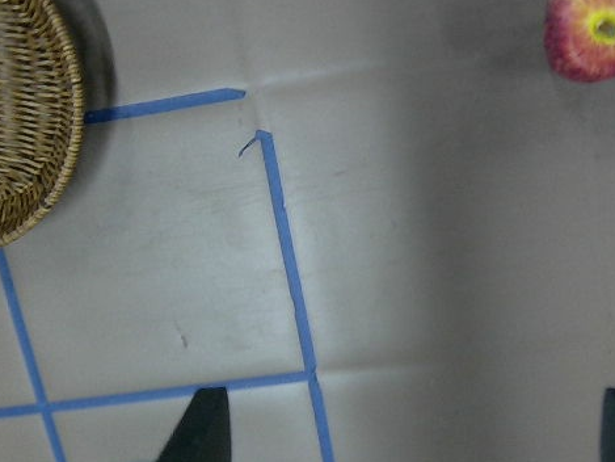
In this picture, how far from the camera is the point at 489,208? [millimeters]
452
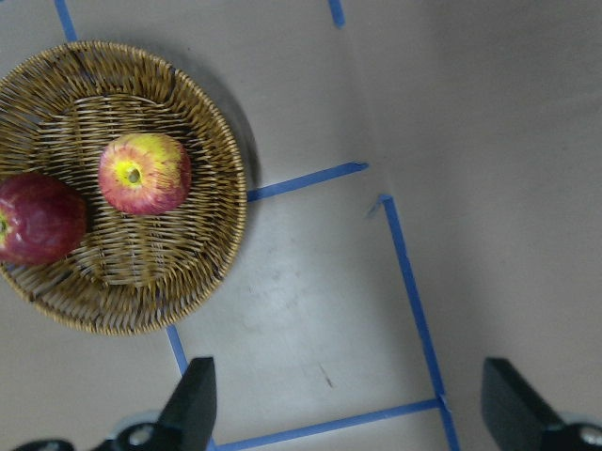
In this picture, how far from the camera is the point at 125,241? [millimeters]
411
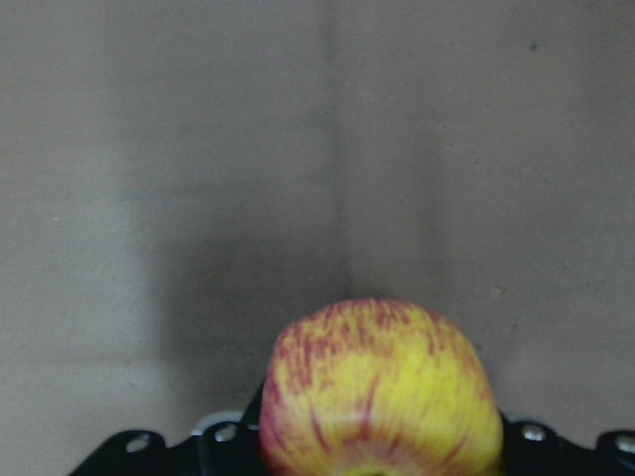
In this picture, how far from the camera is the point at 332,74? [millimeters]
150
